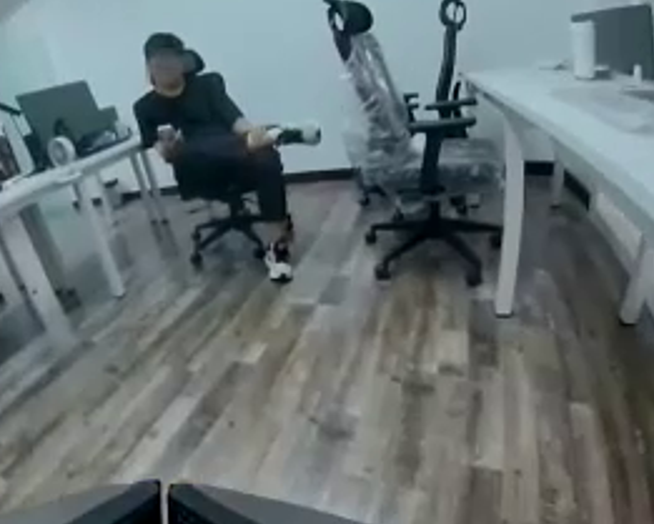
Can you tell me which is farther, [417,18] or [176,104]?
[417,18]

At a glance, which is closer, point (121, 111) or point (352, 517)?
point (352, 517)

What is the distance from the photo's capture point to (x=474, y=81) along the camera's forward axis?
5.417ft

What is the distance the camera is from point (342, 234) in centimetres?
227.8

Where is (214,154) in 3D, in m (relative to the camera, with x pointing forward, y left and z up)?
(1.823, 0.527, 0.546)

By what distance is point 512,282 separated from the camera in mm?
1418

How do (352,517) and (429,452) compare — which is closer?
(352,517)

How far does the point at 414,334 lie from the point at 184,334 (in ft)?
2.982

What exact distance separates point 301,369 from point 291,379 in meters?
0.057

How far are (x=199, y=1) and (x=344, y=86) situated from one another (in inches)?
82.12

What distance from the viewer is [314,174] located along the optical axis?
3.230m

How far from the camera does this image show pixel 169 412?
1.105m

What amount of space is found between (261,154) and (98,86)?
2.609m

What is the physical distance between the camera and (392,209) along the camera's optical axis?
256.8cm

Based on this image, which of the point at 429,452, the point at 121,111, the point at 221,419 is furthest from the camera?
the point at 121,111

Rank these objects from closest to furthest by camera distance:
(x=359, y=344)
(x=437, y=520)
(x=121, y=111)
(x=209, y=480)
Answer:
(x=437, y=520) < (x=209, y=480) < (x=359, y=344) < (x=121, y=111)

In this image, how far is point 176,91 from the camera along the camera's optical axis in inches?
74.61

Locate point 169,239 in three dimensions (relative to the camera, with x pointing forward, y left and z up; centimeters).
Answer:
(257.0, 110.2, 17.9)

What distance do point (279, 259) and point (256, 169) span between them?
456mm

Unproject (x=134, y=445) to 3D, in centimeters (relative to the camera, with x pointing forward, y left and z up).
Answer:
(97.5, 55.2, -56.9)

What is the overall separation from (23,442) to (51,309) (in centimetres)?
109.7

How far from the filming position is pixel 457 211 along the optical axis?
2.304 meters

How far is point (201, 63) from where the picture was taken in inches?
81.62
